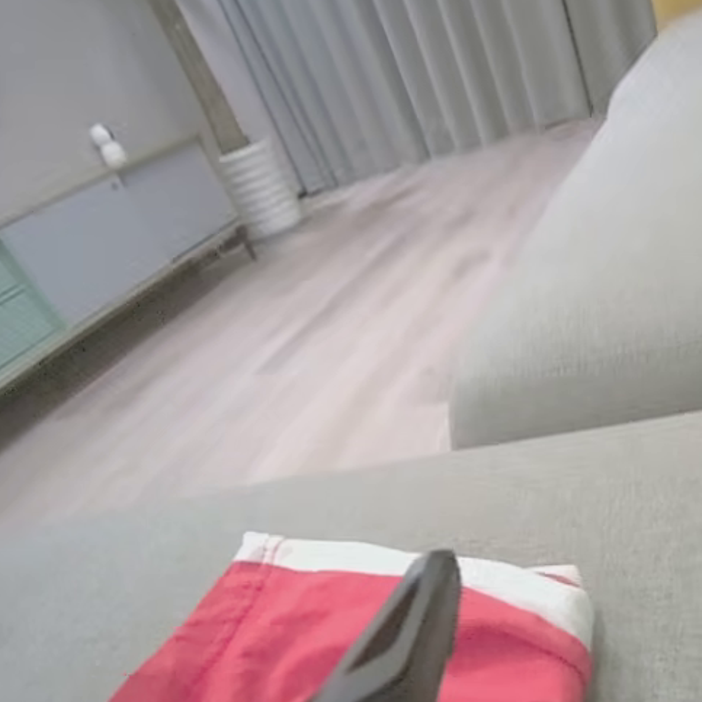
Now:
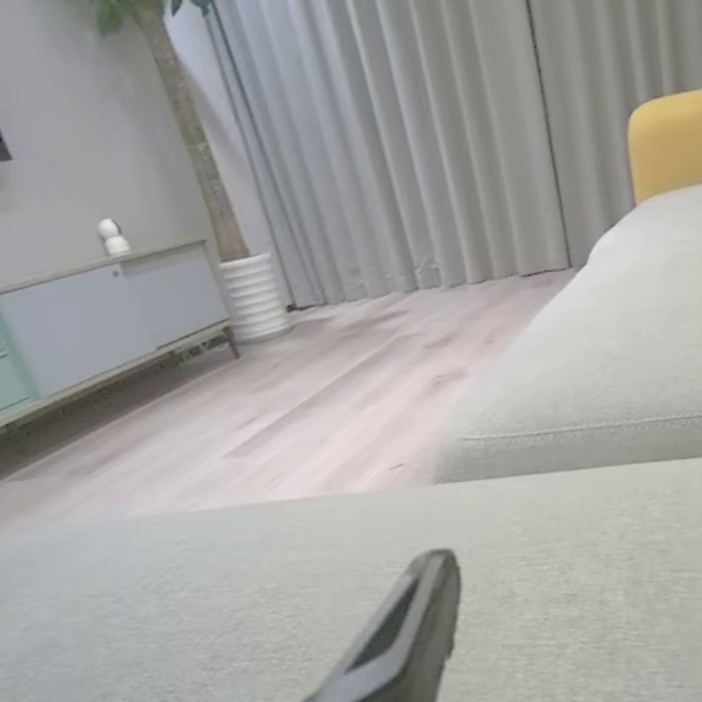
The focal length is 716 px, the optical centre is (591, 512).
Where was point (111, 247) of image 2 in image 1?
[106, 156]
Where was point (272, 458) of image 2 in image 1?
[301, 373]
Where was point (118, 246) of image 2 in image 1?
[113, 154]
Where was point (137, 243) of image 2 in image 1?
[131, 147]
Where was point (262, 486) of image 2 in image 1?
[294, 405]
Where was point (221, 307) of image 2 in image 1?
[229, 206]
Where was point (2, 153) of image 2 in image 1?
out of view
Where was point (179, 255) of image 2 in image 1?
[176, 155]
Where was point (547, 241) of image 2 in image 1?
[562, 85]
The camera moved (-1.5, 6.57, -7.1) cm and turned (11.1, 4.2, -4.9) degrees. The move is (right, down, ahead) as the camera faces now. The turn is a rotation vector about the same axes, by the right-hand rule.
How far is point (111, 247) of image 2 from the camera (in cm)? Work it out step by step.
Same point in image 1: (106, 156)
Lens distortion: too large to triangulate
Depth ≈ 287.0 cm
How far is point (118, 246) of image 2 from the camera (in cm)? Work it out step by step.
Same point in image 1: (113, 154)
Lens distortion: too large to triangulate
Depth ≈ 289.7 cm
